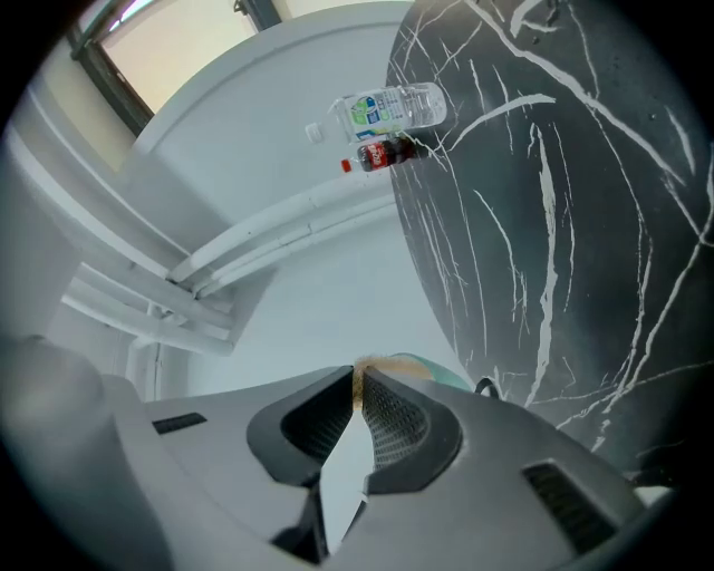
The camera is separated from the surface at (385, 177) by 567 millimetres.
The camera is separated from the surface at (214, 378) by 902 millimetres.
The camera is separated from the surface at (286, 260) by 1187 millimetres.
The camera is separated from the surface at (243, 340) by 980 millimetres.
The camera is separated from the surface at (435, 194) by 307 millimetres.
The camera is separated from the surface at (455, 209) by 263 millimetres.
